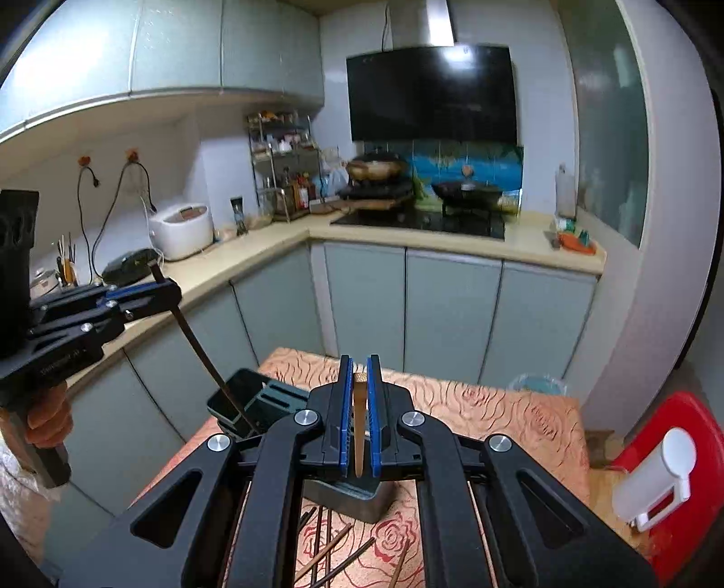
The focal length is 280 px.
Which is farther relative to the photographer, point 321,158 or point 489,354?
point 321,158

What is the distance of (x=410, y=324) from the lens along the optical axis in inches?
45.90

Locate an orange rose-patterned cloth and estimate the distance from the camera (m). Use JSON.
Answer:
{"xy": [497, 407], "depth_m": 0.416}

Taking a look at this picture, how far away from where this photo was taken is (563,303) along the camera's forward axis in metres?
0.809

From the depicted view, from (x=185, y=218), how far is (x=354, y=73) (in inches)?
43.26

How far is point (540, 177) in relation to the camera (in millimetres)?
1082

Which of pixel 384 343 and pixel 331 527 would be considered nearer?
pixel 331 527

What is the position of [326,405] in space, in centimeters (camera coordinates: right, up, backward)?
(-1.1, -3.7, -8.9)

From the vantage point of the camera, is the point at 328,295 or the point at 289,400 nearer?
the point at 289,400

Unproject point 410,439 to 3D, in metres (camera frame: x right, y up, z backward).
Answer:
(0.015, -0.042, -0.073)

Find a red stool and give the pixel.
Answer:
[685, 409]

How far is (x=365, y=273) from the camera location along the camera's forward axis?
1149 millimetres

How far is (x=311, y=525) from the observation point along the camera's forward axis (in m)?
0.268

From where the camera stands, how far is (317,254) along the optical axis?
1219mm

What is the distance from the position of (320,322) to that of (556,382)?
45.45 inches

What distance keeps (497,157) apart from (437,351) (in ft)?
3.258

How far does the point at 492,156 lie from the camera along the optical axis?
114.8cm

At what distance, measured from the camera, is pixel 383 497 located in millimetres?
263

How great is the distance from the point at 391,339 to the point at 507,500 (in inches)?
48.12

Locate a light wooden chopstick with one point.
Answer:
[359,429]
